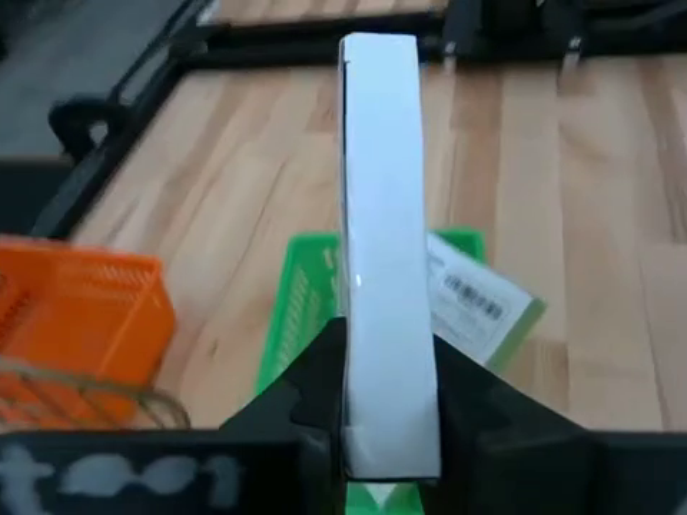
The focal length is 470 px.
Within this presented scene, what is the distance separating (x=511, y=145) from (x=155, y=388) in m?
0.323

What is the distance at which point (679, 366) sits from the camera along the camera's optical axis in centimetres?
25.2

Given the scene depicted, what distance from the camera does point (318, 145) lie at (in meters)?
0.421

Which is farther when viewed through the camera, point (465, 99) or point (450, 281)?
point (465, 99)

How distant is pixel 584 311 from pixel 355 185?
0.245 meters

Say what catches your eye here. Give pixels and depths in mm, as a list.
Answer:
- white card (379,243): 84 mm

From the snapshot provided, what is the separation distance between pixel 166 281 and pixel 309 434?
1.063ft

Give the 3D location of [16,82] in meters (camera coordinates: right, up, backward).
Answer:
(-1.748, 0.937, -2.437)

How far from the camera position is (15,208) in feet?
5.689

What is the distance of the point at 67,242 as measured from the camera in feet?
1.314

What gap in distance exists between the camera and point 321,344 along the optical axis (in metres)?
0.091

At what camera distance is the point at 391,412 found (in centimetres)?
7.3

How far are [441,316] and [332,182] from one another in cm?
20.0

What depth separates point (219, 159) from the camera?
433 millimetres

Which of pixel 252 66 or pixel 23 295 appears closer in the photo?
pixel 23 295

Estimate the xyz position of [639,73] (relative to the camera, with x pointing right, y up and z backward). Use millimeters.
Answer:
(256, 159, -403)

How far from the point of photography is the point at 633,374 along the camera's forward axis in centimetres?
25.4

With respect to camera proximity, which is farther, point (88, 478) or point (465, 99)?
point (465, 99)
